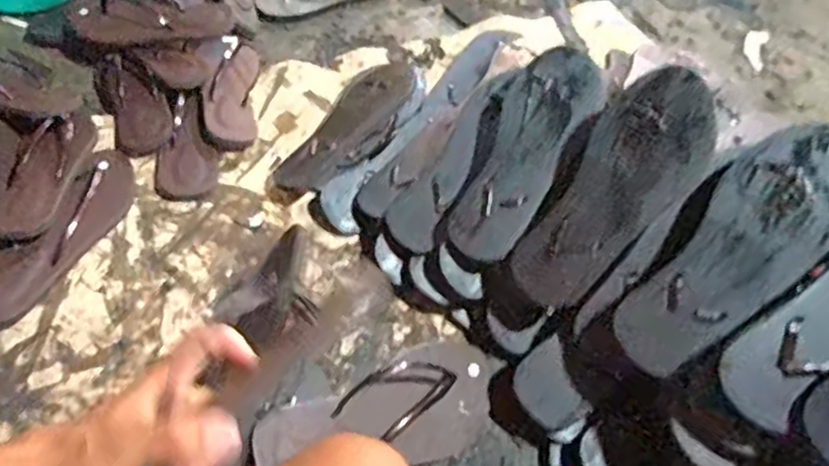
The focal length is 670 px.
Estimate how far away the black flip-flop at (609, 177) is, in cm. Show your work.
Endpoints: (702, 79), (527, 298)
Actual size ≈ 26.6 cm
Size in the image = √((702 − 527)² + (298 − 79)²) = 280 px
Depth = focal length × actual size / size in the image = 670 × 26.6 / 280 = 63.6 cm
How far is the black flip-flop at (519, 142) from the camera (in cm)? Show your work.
Endpoints: (583, 52), (459, 254)
Actual size ≈ 25.3 cm
Size in the image = √((583 − 459)² + (254 − 52)²) = 237 px
Depth = focal length × actual size / size in the image = 670 × 25.3 / 237 = 71.5 cm
